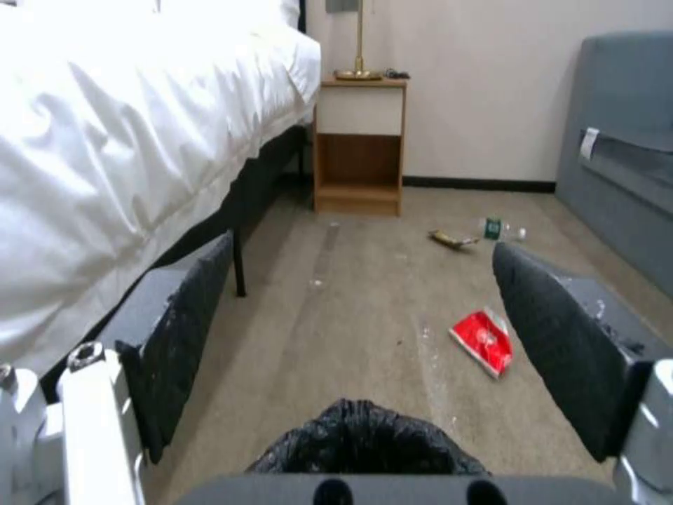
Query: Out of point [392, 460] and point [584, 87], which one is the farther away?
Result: point [584, 87]
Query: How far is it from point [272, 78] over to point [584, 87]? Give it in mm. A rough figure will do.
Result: 1433 millimeters
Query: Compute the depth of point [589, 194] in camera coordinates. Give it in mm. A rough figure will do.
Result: 1445 millimeters
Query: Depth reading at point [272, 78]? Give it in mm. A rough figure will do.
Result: 1038 millimeters
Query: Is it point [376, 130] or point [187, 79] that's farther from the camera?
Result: point [376, 130]
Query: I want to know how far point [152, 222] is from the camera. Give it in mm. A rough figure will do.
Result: 476 millimeters
